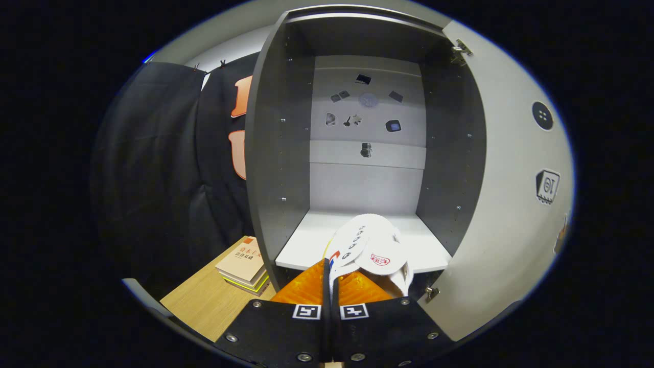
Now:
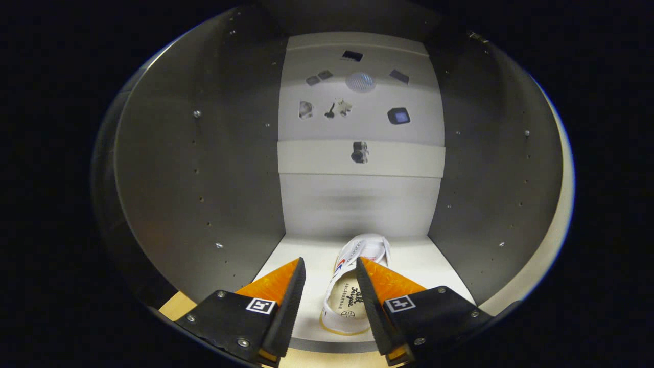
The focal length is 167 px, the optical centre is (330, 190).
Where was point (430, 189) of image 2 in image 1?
[415, 177]
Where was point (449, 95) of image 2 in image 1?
[431, 110]
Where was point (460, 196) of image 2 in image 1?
[434, 179]
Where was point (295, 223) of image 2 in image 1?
[317, 199]
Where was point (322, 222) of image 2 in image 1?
[337, 199]
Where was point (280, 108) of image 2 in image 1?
[311, 116]
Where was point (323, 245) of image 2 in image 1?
[339, 215]
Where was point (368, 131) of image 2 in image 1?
[372, 135]
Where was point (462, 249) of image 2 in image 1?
[437, 214]
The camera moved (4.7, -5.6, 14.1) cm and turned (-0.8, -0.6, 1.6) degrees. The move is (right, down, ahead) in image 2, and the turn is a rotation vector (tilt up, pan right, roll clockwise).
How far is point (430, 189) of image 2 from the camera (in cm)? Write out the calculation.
Match in image 1: (415, 177)
Lens distortion: too large to triangulate
Depth ≈ 31.0 cm
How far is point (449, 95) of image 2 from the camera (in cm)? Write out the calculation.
Match in image 1: (431, 110)
Lens distortion: too large to triangulate
Depth ≈ 20.2 cm
